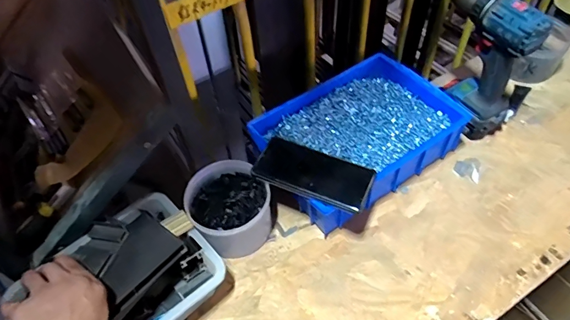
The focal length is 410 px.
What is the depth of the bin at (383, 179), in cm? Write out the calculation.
Edges: (301, 208), (457, 102)
True span across the view ≈ 30.7 cm
Span in the image = √((457 − 301)² + (208 − 102)²) = 189 px
Distance = focal length × true span ÷ span in the image = 410 × 30.7 ÷ 189 = 66.6 cm
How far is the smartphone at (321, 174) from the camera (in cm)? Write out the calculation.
Edges: (259, 156), (368, 193)
True span across the view ≈ 15.9 cm
Span in the image = √((368 − 259)² + (193 − 156)²) = 115 px
Distance = focal length × true span ÷ span in the image = 410 × 15.9 ÷ 115 = 56.7 cm
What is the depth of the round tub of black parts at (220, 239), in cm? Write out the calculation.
Edges: (227, 160), (227, 258)
True span across the view ≈ 14.2 cm
Span in the image = 258 − 160 = 98 px
Distance = focal length × true span ÷ span in the image = 410 × 14.2 ÷ 98 = 59.4 cm
